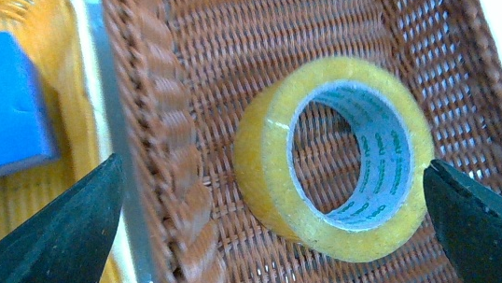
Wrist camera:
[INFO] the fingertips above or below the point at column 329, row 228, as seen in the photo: above
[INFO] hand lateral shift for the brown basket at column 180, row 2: left 46 millimetres
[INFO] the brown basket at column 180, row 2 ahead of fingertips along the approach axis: 170 millimetres
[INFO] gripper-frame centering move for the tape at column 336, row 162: right 60 millimetres and down 100 millimetres
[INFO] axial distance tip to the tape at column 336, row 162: 120 millimetres
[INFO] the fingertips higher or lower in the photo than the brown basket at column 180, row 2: lower
